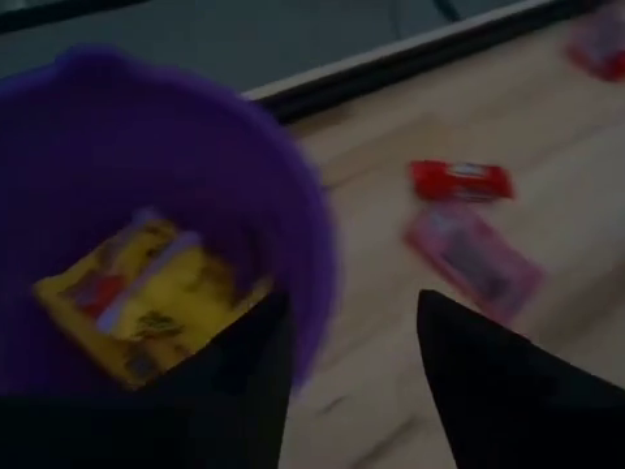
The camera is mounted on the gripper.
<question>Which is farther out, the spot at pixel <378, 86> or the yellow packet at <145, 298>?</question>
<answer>Probably the spot at pixel <378, 86>.</answer>
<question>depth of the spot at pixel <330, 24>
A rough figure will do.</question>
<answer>Looks like 155 centimetres.</answer>
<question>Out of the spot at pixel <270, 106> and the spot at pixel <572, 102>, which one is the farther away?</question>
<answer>It would be the spot at pixel <572, 102>.</answer>
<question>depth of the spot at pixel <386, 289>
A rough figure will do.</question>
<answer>Approximately 32 centimetres.</answer>
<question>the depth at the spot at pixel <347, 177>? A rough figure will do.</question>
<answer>34 centimetres.</answer>
